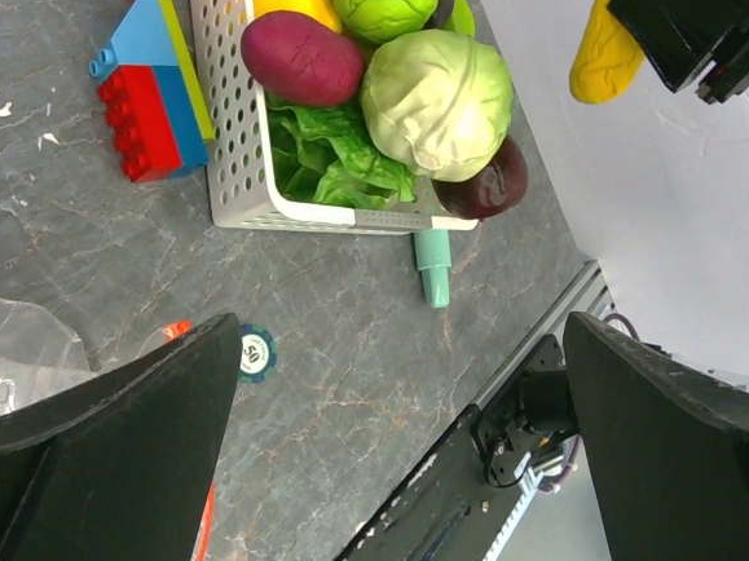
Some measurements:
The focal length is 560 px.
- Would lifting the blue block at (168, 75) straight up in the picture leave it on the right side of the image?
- no
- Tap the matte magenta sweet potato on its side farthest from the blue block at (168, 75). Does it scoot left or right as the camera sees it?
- left
